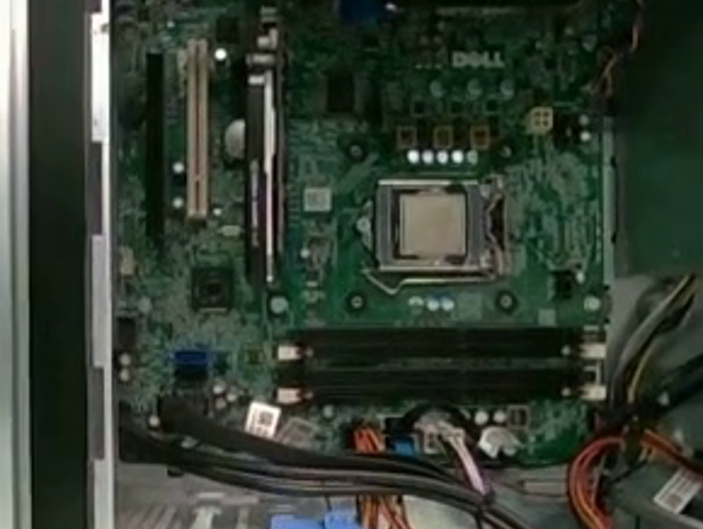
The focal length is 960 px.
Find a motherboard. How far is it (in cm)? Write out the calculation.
Location: (362, 195)
Endpoints: (352, 415), (366, 12)
Span in pixels = sqrt((366 - 352)^2 + (415 - 12)^2) = 403 px
Physical span ≈ 20.1 cm
Distance = focal length * physical span / span in pixels = 960 * 20.1 / 403 = 47.9 cm
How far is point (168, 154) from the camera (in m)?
0.471
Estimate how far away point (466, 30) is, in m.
0.480
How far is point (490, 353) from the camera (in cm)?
47.7
